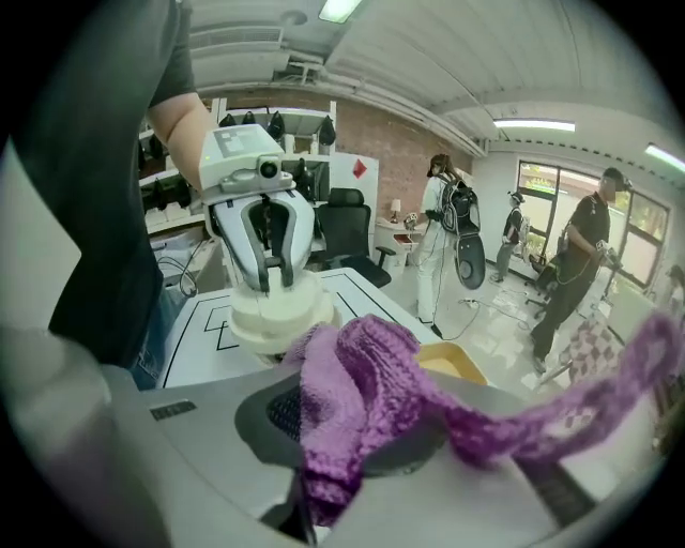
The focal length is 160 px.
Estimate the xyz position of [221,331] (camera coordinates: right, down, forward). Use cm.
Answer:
(-29.6, 12.8, 32.4)

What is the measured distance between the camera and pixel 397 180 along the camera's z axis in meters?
2.48

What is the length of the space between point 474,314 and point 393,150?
2749 millimetres

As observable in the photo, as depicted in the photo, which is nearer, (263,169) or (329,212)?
(263,169)

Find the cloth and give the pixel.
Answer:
(369, 401)

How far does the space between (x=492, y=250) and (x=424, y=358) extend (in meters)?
4.77

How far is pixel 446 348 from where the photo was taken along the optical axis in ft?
0.86

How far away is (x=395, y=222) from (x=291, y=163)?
6.390ft

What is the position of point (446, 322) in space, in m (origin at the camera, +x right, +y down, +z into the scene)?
(1.125, 0.489, 1.572)

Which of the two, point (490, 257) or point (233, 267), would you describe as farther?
point (490, 257)

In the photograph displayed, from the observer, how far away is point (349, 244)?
1.62m

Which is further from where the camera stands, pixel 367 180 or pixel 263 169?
pixel 367 180

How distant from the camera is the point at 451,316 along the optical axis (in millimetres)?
1669

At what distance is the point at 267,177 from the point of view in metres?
0.14

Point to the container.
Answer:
(280, 311)

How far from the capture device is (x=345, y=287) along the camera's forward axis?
53.5 centimetres

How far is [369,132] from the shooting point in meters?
1.95

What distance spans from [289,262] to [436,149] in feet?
13.25

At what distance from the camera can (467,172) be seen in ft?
10.33
